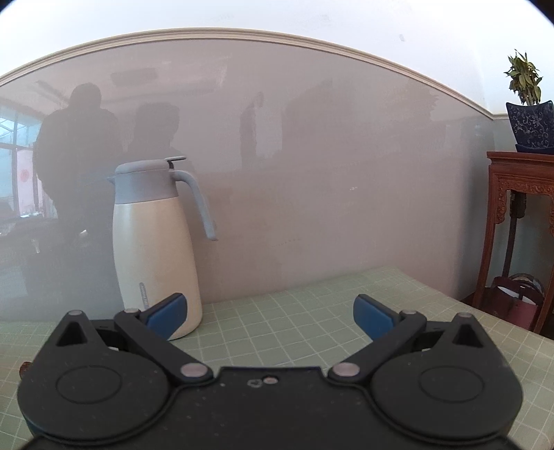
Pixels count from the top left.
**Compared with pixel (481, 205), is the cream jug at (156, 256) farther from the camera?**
No.

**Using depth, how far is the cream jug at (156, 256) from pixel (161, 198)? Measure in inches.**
About 3.2 in.

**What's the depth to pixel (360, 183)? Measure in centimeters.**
About 57.8 cm.

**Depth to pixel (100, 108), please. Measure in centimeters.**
About 37.0 cm.

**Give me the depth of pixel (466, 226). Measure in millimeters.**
About 781 mm.

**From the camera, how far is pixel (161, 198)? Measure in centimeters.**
About 33.7 cm.

